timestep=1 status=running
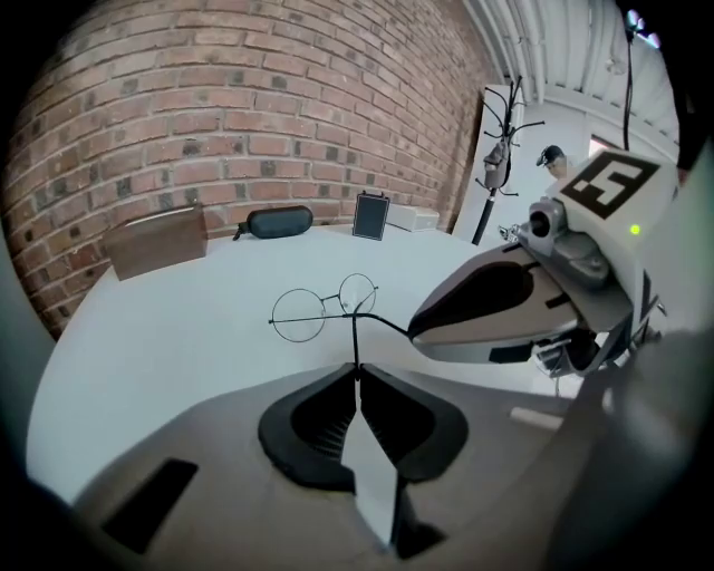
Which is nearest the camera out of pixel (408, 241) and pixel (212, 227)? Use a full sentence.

Between pixel (408, 241) and pixel (212, 227), the one more in the foreground is pixel (212, 227).

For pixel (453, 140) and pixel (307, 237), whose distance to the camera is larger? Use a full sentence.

Looking at pixel (453, 140) and pixel (307, 237), the one further back is pixel (453, 140).

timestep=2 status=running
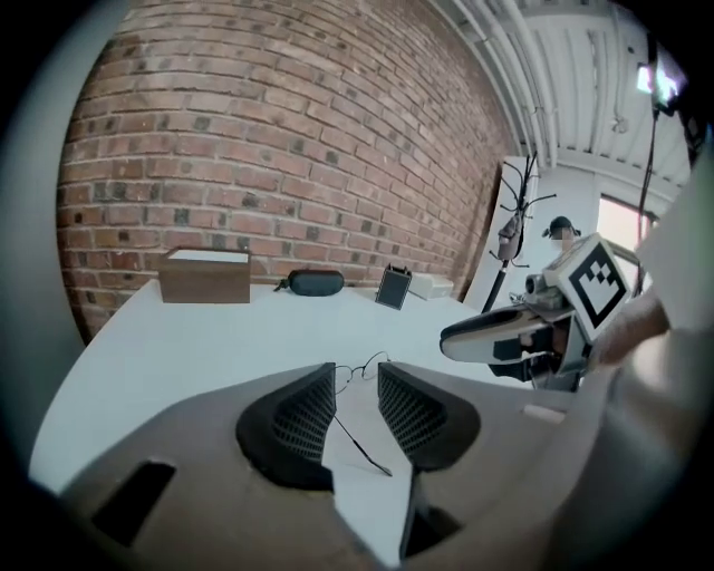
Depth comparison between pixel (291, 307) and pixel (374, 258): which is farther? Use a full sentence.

Of pixel (291, 307) and pixel (374, 258), the one with the larger depth is pixel (374, 258).

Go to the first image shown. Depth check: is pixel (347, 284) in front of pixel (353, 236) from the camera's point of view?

Yes.

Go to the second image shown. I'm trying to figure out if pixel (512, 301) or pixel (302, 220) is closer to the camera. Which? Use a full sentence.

Checking pixel (512, 301) against pixel (302, 220), the one with less depth is pixel (302, 220).

